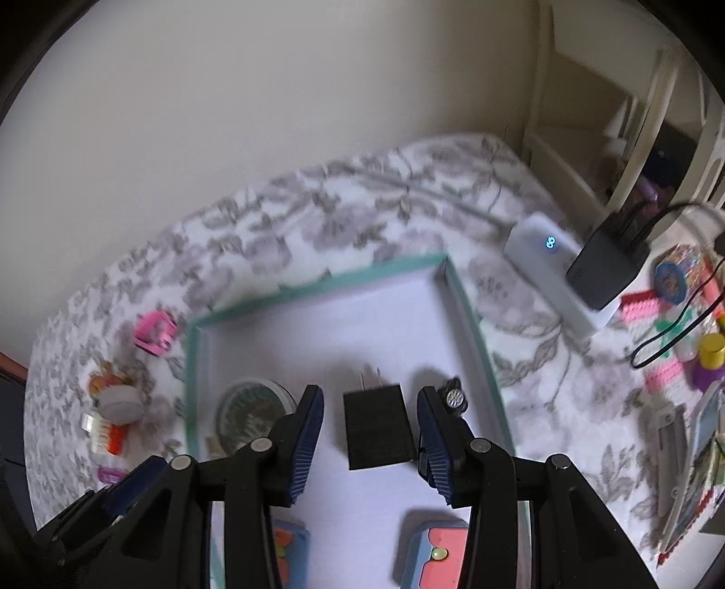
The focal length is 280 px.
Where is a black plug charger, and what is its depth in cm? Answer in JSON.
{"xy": [379, 426], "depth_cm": 15.9}
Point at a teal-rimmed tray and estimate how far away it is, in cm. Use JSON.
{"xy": [317, 290], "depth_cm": 21.7}
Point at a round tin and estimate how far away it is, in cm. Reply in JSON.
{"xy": [249, 412], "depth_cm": 17.5}
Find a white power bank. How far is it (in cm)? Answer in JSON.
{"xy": [558, 267], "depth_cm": 18.7}
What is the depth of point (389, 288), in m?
0.228
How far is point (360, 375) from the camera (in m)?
0.204
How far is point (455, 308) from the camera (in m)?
0.214
